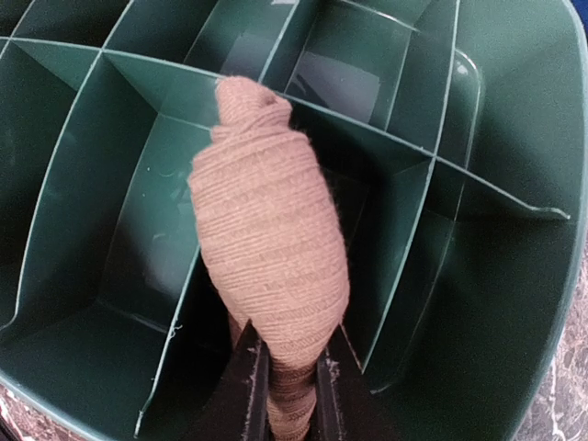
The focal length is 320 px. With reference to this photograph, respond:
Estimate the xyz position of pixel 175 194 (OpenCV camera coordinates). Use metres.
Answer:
(-0.055, -0.014, 0.152)

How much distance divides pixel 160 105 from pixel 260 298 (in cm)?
11.7

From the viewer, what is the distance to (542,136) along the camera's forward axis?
0.356 feet

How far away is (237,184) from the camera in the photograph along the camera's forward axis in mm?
63

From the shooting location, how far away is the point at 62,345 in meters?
0.097

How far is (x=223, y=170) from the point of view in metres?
0.064

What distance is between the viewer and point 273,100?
7.2 centimetres

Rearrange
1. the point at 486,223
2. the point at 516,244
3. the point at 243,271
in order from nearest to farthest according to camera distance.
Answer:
the point at 243,271 < the point at 516,244 < the point at 486,223

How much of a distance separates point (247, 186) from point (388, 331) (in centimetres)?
13.0

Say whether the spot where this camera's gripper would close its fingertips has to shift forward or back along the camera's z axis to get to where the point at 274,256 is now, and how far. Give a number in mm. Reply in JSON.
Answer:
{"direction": "back", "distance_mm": 20}

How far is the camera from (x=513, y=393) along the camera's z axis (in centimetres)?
8.1

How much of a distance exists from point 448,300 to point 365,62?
138mm

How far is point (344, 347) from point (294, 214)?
3.0cm

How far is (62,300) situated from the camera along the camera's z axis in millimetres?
113

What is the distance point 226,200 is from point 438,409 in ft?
0.437

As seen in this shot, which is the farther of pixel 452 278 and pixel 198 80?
pixel 452 278

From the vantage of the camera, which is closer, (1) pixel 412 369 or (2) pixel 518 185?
(2) pixel 518 185

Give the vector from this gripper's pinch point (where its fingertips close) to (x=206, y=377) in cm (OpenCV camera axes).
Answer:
(-3.6, 3.8, 4.3)

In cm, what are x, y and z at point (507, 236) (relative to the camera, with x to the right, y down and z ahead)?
(9.9, 0.7, 11.7)

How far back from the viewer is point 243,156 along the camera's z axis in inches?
2.49

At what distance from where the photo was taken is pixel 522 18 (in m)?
0.112

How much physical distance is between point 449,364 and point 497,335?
0.031m

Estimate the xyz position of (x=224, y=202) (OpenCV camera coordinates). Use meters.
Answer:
(-0.012, -0.004, 0.063)

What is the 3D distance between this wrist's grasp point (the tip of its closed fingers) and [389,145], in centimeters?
6.6

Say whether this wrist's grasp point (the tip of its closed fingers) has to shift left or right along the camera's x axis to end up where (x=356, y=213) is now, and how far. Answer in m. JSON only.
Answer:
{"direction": "right", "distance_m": 0.035}

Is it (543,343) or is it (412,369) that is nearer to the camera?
(543,343)

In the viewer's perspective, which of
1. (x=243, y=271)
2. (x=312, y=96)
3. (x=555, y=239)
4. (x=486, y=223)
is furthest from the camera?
(x=312, y=96)
